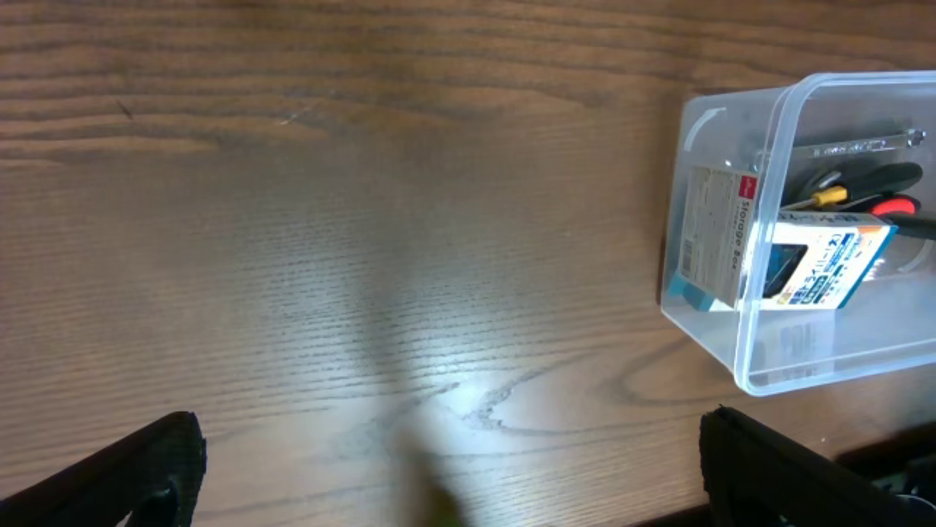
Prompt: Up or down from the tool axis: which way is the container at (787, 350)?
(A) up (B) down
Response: B

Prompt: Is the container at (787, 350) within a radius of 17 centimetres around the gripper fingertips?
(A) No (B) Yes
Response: A

